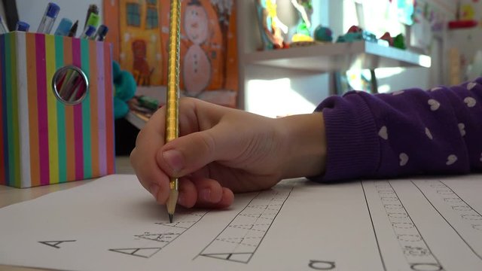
Operator: how far away is the white shelf from the camera in this shot
(Unit: m)
Robot: 1.93 m
